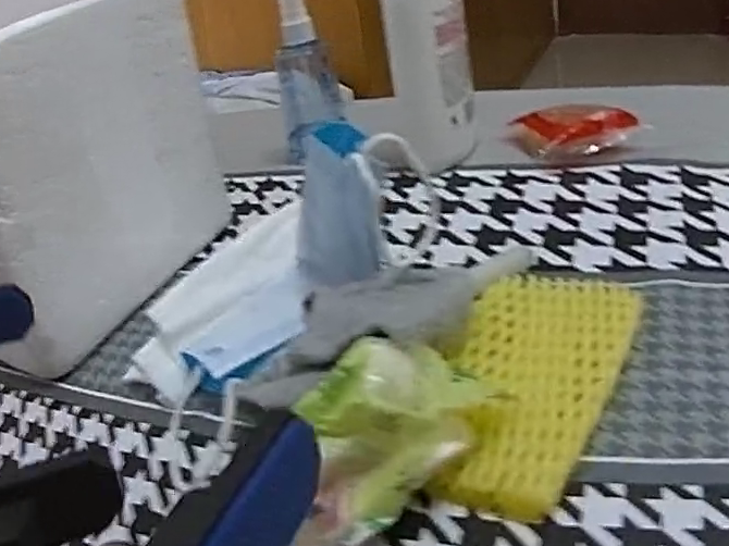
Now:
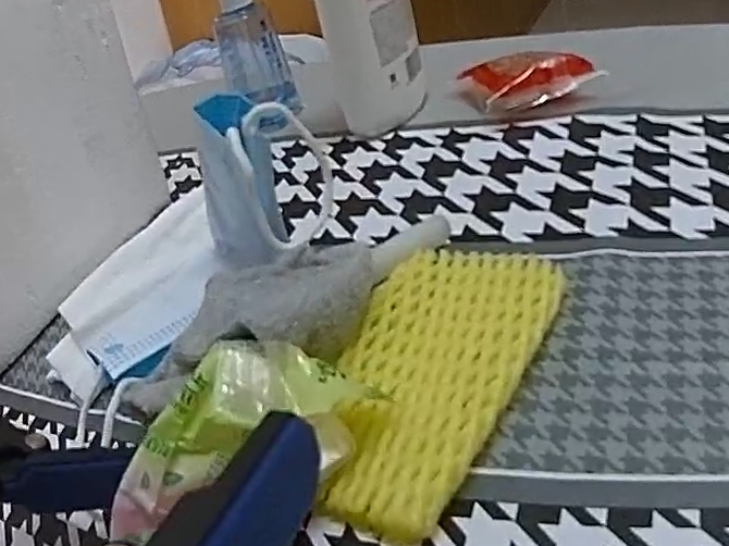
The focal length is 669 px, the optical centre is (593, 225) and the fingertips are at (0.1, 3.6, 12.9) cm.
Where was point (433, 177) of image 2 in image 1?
[499, 213]
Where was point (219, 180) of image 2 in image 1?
[322, 200]
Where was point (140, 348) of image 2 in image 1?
[239, 352]
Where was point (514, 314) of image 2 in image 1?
[605, 329]
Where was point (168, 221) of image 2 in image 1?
[254, 236]
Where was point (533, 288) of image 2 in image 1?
[618, 308]
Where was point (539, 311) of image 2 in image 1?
[625, 327]
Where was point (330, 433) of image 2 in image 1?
[452, 426]
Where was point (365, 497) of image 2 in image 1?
[495, 478]
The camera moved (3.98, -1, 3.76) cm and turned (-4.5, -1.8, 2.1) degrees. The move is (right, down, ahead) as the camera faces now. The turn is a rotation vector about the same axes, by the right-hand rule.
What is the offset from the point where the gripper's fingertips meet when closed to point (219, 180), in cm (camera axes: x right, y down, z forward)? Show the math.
Match in image 1: (322, 200)
Lens distortion: too large to triangulate
Estimated depth ~ 22.8 cm
Right of the camera ~ -14.4 cm
Down from the camera ~ -1.8 cm
From the fingertips = (right, down, depth) - fingertips = (-14.4, -1.8, 22.8) - (0.1, 3.6, 12.9) = (-14.5, -5.4, 9.9) cm
Would closing now pinch that exact spot? no
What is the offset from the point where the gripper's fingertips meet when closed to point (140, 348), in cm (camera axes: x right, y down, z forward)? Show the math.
Match in image 1: (239, 352)
Lens distortion: too large to triangulate
Estimated depth ~ 20.7 cm
Right of the camera ~ -17.1 cm
Down from the camera ~ 4.6 cm
From the fingertips = (right, down, depth) - fingertips = (-17.1, 4.6, 20.7) - (0.1, 3.6, 12.9) = (-17.2, 1.0, 7.8) cm
Would closing now pinch that exact spot? no
